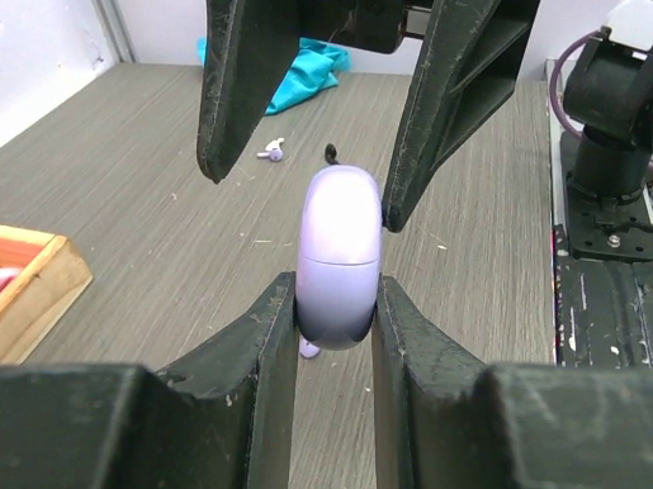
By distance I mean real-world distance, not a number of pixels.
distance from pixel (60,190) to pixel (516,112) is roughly 56 cm
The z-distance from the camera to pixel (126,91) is 77 cm.
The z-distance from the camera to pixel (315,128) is 63 cm.
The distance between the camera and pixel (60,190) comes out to 58 cm.
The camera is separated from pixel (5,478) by 3 cm.
